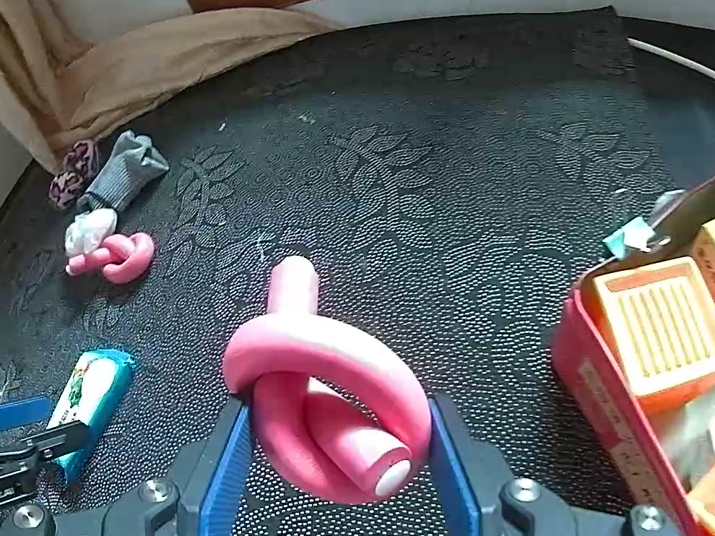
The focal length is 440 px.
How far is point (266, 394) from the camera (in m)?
0.109
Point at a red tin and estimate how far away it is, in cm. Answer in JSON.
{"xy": [600, 384], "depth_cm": 15.2}
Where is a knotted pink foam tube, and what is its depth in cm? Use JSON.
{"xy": [329, 413], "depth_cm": 10.7}
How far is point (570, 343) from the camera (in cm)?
17.1
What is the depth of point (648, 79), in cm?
27.6
